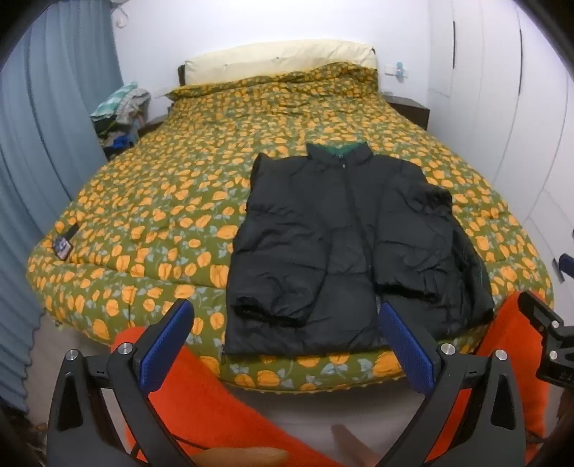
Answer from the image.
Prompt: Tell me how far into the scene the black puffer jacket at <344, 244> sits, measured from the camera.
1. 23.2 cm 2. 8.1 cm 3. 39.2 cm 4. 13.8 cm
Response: 3

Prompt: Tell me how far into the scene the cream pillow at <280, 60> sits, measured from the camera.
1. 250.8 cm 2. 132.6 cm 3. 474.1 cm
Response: 2

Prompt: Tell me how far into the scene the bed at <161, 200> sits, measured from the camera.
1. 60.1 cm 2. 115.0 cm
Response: 1

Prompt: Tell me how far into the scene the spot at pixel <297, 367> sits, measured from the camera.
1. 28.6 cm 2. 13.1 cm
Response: 1

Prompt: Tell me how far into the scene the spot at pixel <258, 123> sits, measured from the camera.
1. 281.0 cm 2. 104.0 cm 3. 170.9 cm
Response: 2

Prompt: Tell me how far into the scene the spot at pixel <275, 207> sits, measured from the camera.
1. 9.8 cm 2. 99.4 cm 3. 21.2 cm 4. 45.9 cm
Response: 4

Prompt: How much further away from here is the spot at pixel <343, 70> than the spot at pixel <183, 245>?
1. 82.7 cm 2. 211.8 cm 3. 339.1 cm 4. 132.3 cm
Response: 1

